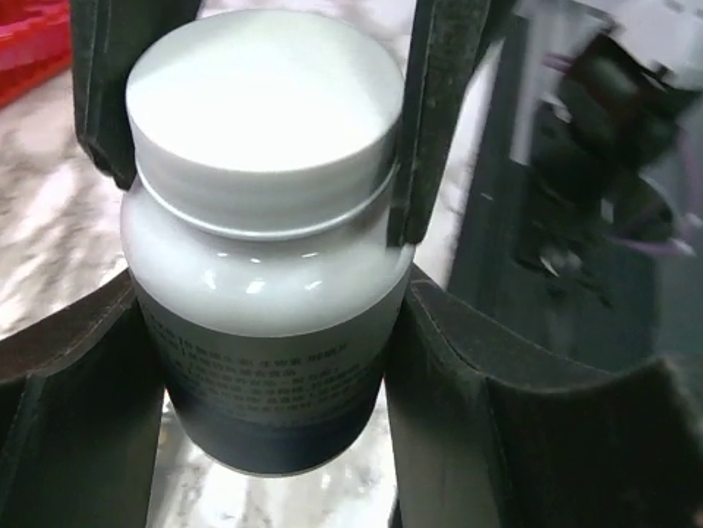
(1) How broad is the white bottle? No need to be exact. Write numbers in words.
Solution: four centimetres
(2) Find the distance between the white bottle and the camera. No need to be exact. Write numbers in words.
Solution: eight centimetres
